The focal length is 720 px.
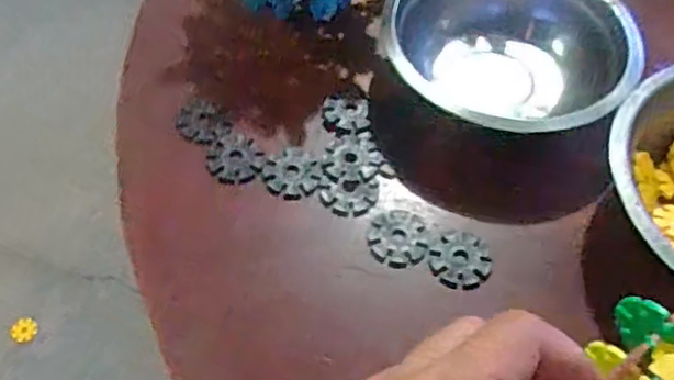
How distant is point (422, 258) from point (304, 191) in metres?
0.072

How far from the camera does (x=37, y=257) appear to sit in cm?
94.1

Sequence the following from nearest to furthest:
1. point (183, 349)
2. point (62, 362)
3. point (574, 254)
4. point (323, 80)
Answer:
point (183, 349)
point (574, 254)
point (323, 80)
point (62, 362)

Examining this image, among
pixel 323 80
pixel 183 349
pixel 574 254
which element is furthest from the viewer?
pixel 323 80

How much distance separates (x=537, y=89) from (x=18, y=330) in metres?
0.721

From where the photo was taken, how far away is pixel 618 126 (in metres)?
0.362

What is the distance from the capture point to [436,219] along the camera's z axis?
379 millimetres

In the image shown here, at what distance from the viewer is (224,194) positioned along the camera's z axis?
1.253 ft

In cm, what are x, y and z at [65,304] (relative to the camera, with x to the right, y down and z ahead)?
(-34.4, 14.5, 90.8)

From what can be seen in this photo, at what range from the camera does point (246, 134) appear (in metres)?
0.403

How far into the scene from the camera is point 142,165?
1.253ft

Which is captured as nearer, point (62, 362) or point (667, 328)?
point (667, 328)

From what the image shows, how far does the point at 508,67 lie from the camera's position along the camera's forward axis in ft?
1.466

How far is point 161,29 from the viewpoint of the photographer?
1.443 feet

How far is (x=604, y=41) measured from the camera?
0.415 m

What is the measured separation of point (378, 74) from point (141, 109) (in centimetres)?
14.1

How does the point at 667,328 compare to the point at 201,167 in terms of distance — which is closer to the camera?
the point at 667,328

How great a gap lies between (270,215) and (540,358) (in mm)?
190

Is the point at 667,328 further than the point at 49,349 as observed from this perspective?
No

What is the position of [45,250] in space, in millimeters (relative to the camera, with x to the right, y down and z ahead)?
(-385, 80, 948)

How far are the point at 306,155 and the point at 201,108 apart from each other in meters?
0.067

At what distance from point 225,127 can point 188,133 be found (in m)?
0.021

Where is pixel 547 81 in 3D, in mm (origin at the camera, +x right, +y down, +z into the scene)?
(129, -66, 439)
